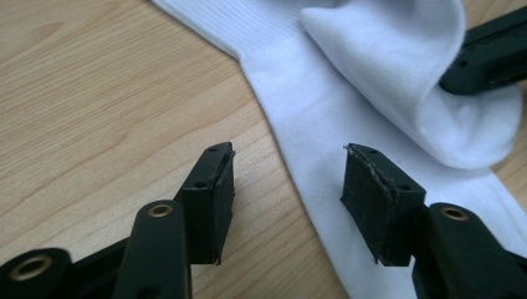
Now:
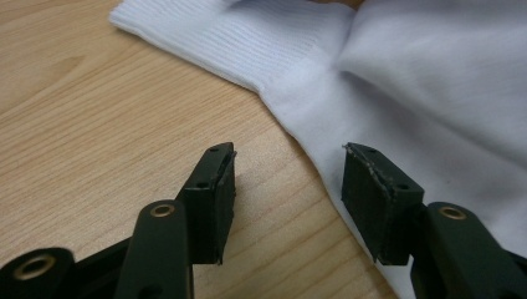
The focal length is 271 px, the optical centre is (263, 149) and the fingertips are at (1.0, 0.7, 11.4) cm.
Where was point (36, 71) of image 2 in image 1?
[17, 35]
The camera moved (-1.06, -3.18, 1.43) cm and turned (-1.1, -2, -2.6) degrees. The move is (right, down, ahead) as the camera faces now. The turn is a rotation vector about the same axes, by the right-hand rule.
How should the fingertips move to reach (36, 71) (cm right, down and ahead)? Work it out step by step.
Same point in image 1: (17, 35)
Lens distortion: small
Without the rotation = (17, 35) rotated by (1.1, 2, 2.6) degrees = (37, 22)
Shift in y = 22 − 71 = -49 px
Pixels from centre = 22 − 149 = -127 px
Depth = (focal length × move down − pixels from centre × move ahead) / shift = (271 × (-3.18) − (-127) × 1.43) / (-49) = (-861.78 − (-181.61)) / (-49) = -680.17 / (-49) = 13.9 cm
Right of the camera ≈ -11.8 cm
Down from the camera ≈ -4.1 cm
From the fingertips = (right, down, depth) − fingertips = (-11.8, -4.1, 13.9) − (1.0, 0.7, 11.4) = (-12.8, -4.8, 2.5) cm
Between the fingers? no
